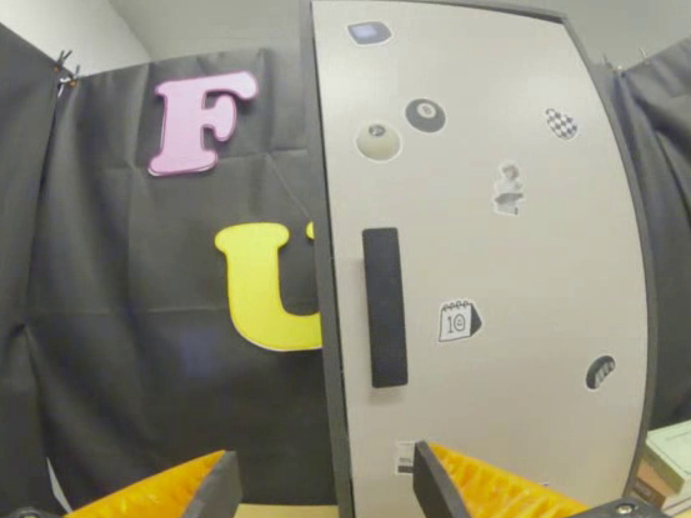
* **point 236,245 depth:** 86.4 centimetres.
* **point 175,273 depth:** 83.8 centimetres.
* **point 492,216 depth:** 40.9 centimetres.
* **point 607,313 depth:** 39.7 centimetres.
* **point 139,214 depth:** 87.0 centimetres.
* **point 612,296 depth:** 40.0 centimetres.
